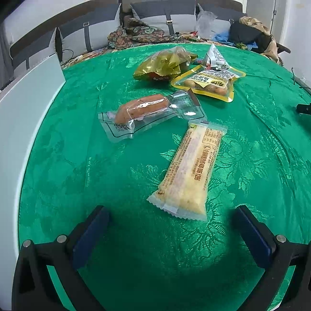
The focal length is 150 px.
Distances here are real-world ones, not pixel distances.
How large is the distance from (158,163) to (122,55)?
1.434ft

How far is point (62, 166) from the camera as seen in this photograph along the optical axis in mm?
147

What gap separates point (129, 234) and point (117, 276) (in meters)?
0.037

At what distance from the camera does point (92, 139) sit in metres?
0.165

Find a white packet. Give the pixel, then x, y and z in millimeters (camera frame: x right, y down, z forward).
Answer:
[214, 56], at (98, -180, 205)

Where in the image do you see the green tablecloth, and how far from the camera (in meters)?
(263, 167), 0.123 meters

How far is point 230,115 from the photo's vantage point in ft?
0.572

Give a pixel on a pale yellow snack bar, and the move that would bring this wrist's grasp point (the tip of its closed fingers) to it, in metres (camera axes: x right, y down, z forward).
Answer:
(189,172), offset (0.015, -0.029, -0.014)

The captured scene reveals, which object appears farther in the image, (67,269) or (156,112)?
(156,112)

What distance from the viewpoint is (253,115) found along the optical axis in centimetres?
17.3

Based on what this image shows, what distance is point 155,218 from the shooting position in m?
0.108

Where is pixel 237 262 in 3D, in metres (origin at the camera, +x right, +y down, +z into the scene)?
(0.060, 0.081, 0.078)

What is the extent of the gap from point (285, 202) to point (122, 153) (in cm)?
17.2

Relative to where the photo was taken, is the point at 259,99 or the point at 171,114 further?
the point at 259,99

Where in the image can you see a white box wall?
[8, 143]

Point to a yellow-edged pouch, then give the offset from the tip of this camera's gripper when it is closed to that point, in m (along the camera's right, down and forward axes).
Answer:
[211,84], offset (0.066, -0.148, 0.058)

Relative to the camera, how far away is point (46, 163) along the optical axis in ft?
0.504

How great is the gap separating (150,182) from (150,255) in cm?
6.1

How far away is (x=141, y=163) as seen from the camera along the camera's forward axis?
0.456 ft

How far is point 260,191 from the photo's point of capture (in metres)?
0.109

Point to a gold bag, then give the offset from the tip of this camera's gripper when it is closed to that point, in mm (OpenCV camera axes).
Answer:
[166, 64], offset (0, -176, 59)

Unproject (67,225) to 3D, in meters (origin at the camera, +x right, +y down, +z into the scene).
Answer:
(-0.082, 0.061, 0.107)

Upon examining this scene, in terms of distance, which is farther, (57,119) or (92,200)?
(57,119)
